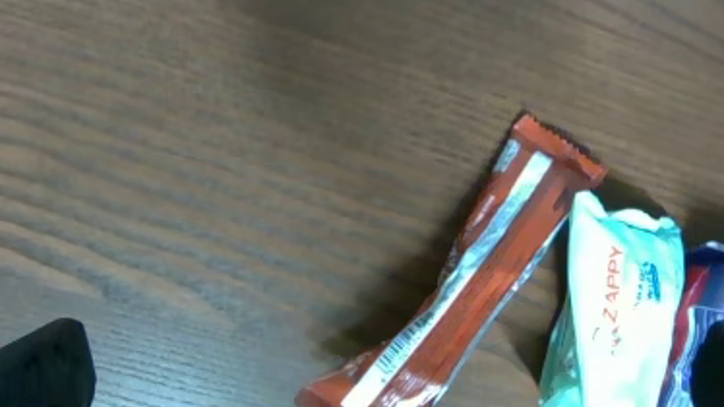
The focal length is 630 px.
how far r the fingers from the packet at x=372, y=400
Answer:
175 millimeters from the fingertips.
